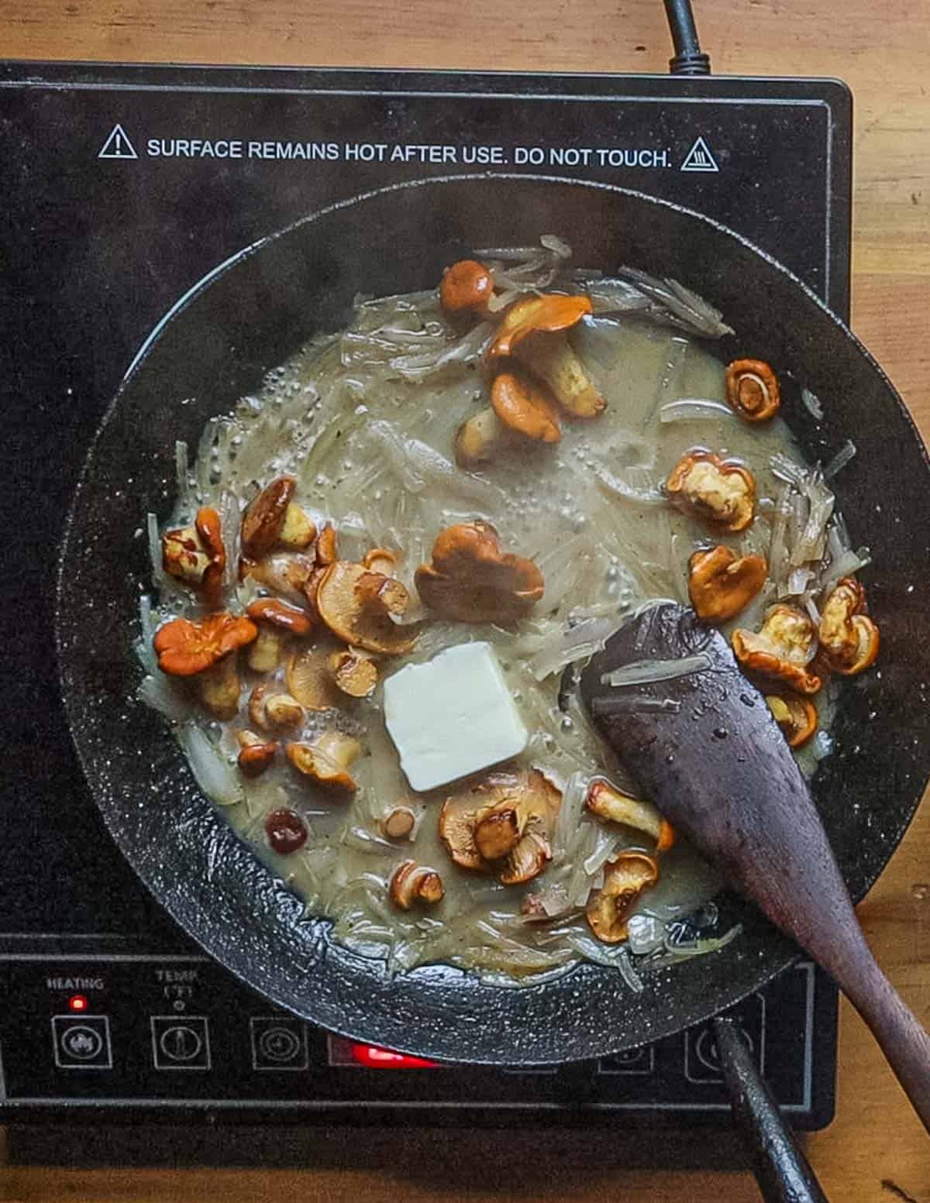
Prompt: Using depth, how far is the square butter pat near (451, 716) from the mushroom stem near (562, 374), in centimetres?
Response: 11.1 centimetres

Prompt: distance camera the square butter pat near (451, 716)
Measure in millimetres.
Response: 605 millimetres

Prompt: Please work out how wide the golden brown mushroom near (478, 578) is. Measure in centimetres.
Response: 3.8 centimetres

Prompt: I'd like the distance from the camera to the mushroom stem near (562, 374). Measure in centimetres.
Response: 60.9 centimetres

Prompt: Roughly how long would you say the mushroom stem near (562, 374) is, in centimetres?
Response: 3.2 centimetres

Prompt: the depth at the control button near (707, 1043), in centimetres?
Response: 63.5 centimetres

